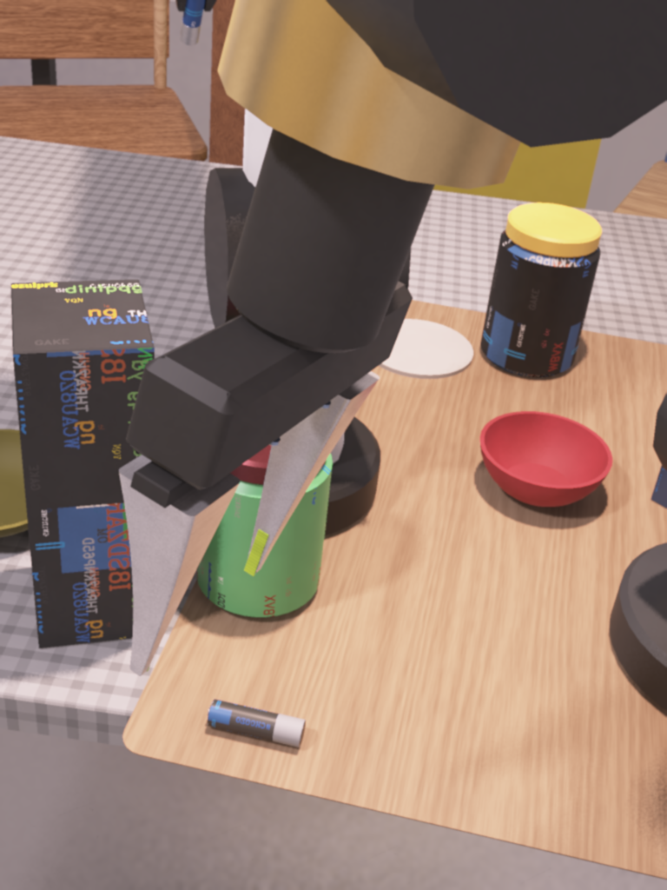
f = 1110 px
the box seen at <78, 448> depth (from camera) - 0.551 metres
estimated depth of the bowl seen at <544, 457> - 0.807 metres
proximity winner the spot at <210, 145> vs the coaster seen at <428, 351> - the coaster seen at <428, 351>
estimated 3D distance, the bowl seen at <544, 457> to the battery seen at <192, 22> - 0.564 metres
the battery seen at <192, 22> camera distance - 1.060 metres
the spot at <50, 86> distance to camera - 2.414 metres
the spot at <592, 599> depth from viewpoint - 0.696 metres
